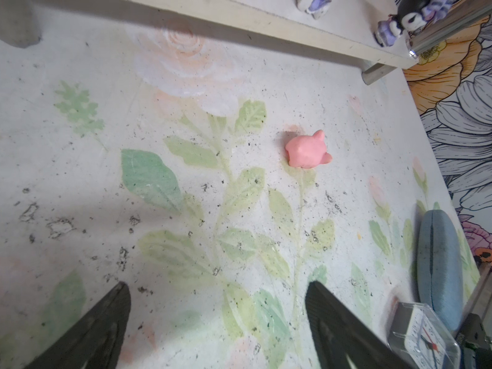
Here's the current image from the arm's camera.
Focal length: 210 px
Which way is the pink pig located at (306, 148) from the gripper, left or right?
Right

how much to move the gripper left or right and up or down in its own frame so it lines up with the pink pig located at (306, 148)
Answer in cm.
8.5 centimeters right, 2.3 centimeters up

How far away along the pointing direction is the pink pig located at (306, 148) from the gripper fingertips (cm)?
Approx. 12.6 centimeters

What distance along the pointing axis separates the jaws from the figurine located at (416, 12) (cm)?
Approx. 19.1 centimeters

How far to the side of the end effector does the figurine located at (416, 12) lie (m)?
0.201 meters right

